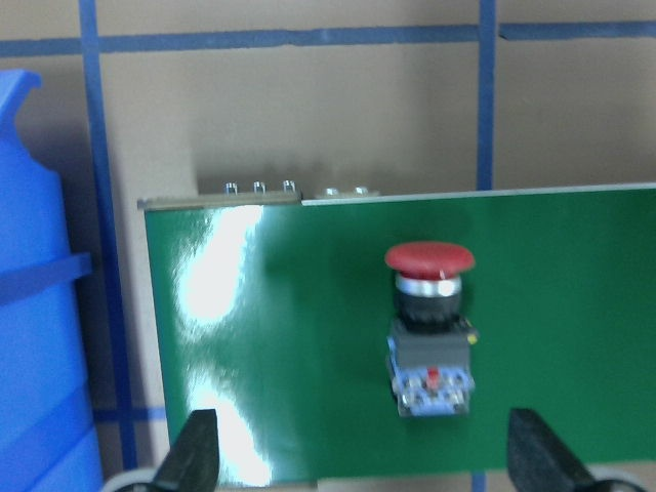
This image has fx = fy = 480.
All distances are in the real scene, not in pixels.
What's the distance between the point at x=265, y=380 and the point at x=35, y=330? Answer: They're about 12.7 centimetres apart.
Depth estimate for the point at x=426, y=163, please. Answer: Somewhere near 29.9 centimetres.
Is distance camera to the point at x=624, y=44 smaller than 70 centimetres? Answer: Yes
